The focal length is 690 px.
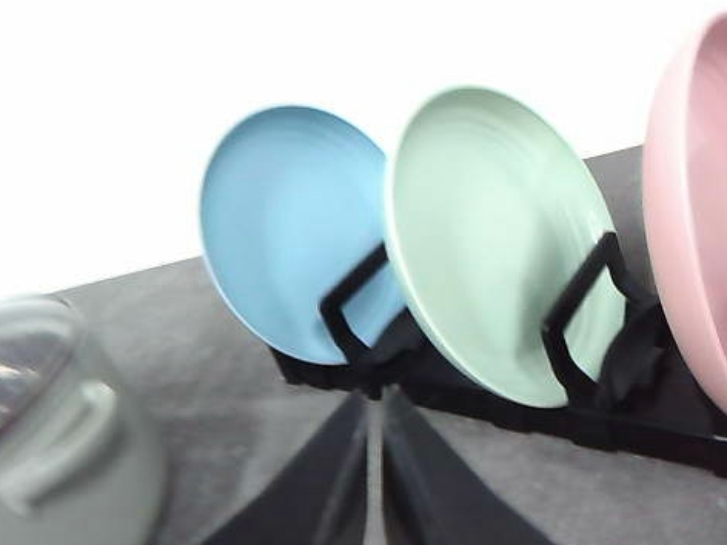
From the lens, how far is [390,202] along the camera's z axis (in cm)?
36.7

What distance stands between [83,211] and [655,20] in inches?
26.91

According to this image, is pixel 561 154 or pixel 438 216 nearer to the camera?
pixel 438 216

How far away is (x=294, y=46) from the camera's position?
73.0cm

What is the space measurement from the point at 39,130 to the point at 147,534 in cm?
58.5

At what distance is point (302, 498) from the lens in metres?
0.088

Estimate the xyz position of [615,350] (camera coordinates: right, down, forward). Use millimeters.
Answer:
(148, 46, 410)

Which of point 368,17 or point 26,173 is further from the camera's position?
point 26,173

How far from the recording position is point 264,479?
463 mm

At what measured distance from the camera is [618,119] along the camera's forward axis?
701 mm

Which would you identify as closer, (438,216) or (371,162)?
(438,216)

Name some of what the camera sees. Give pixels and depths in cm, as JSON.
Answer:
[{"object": "blue plate", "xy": [290, 231], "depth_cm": 52.9}, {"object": "green plate", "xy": [496, 240], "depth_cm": 44.3}, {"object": "rack", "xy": [667, 417], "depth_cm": 36.9}, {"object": "steamer", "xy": [5, 496], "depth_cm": 33.9}]

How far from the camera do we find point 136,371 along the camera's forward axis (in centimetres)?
65.4

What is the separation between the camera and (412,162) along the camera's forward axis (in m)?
0.398

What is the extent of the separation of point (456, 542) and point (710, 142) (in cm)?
33.8

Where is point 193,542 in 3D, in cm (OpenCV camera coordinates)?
(-10.3, 16.4, 43.4)

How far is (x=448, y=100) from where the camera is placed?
42.1cm

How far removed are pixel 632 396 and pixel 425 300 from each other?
0.137m
